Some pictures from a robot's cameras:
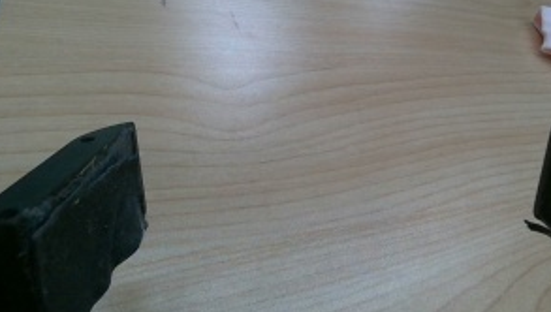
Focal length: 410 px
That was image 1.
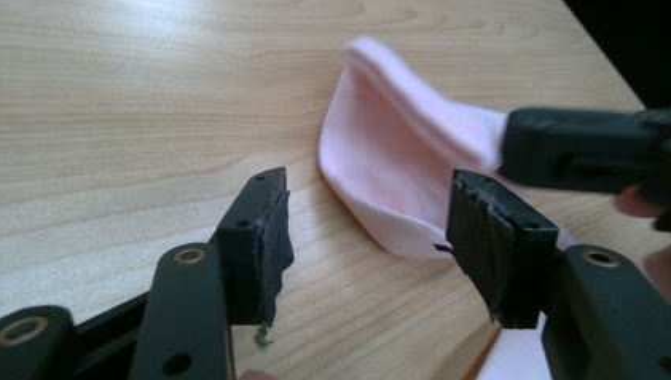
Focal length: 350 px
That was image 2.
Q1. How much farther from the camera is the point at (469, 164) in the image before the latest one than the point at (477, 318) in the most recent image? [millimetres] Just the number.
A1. 34

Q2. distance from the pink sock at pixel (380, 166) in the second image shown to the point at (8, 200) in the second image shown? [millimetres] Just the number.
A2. 120

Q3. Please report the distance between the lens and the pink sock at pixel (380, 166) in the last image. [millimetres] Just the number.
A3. 148

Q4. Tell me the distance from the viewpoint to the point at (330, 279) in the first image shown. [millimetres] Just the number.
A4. 129

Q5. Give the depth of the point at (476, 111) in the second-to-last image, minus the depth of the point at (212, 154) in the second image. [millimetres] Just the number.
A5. 85

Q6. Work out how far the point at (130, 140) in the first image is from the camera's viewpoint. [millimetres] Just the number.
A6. 86

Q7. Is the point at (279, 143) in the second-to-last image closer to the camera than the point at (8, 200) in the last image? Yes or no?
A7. No

